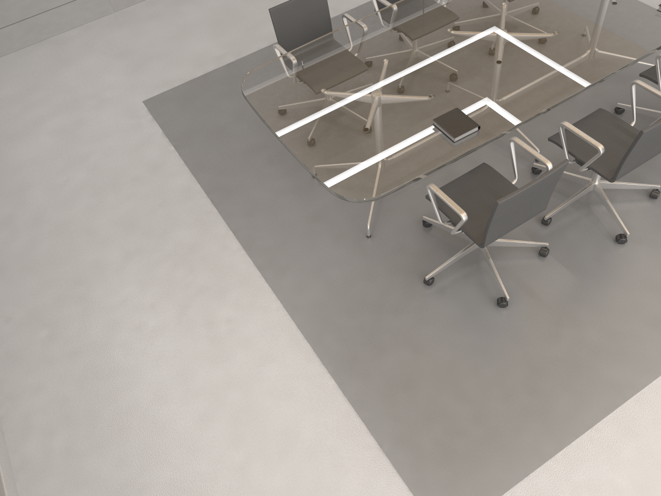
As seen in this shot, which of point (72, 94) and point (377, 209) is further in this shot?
point (72, 94)

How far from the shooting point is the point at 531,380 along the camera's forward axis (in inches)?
110

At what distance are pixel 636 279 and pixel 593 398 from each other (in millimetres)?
766

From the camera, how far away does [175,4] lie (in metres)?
5.51

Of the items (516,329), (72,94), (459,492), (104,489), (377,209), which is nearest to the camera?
(459,492)

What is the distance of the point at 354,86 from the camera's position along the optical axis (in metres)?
3.23

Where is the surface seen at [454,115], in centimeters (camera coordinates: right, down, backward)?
(64, -68, -293)

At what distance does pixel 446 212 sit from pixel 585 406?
1.14 metres

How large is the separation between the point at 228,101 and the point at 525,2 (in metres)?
2.23

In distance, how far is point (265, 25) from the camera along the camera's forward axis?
5.09 metres

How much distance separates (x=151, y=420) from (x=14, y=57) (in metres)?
4.02

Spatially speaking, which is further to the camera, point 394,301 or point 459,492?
point 394,301

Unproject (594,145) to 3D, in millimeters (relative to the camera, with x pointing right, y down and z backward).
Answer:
(1316, -509, -2850)

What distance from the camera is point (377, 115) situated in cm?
305

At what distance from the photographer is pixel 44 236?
3786 mm

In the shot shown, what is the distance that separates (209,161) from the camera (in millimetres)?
4054

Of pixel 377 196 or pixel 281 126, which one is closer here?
pixel 377 196

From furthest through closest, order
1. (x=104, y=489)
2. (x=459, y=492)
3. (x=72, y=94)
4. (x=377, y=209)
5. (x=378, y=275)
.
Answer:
(x=72, y=94) → (x=377, y=209) → (x=378, y=275) → (x=104, y=489) → (x=459, y=492)

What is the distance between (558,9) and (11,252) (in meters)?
3.77

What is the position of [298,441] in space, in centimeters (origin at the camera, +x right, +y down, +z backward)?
(-15, 93, -275)

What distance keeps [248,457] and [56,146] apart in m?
2.95

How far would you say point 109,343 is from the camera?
321 cm

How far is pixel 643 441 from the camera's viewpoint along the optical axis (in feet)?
8.45
